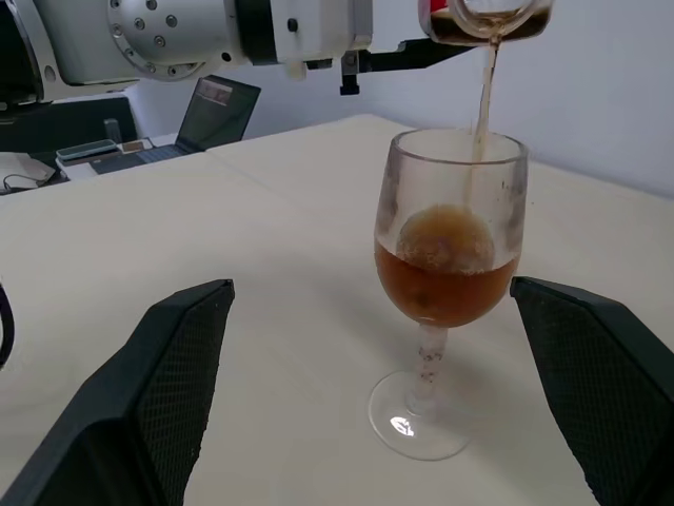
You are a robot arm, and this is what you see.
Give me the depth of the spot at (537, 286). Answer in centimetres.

9.2cm

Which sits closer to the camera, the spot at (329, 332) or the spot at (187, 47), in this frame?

the spot at (187, 47)

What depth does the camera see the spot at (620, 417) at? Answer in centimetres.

6.6cm

